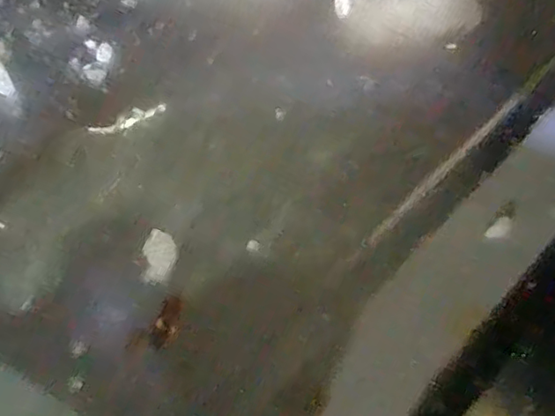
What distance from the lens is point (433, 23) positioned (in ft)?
1.403

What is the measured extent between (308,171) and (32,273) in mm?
173

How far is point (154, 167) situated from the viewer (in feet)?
1.230

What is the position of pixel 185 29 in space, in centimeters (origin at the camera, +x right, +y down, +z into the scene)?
(-7.0, -13.5, 44.9)

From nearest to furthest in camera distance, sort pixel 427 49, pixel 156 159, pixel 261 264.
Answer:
pixel 261 264 < pixel 156 159 < pixel 427 49

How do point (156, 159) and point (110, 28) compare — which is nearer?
point (156, 159)

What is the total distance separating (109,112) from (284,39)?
0.445 ft

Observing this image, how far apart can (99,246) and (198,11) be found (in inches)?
8.30

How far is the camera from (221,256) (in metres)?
0.334

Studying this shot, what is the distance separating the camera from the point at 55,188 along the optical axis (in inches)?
14.68

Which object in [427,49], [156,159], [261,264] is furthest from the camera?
[427,49]

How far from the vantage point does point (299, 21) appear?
1.446ft

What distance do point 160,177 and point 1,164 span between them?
0.363 ft

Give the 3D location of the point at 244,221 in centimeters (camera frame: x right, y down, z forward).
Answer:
(-1.9, 0.8, 34.6)

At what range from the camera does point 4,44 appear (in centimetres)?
45.0

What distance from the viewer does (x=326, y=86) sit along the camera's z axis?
1.324ft

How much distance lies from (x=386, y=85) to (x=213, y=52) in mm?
127

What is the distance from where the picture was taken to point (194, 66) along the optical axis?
0.424m

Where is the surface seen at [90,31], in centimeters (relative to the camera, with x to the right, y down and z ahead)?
(-14.4, -13.6, 45.5)

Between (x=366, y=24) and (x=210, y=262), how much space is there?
0.220 metres

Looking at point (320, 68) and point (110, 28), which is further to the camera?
point (110, 28)

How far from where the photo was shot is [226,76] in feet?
1.360

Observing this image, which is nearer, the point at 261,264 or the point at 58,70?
the point at 261,264
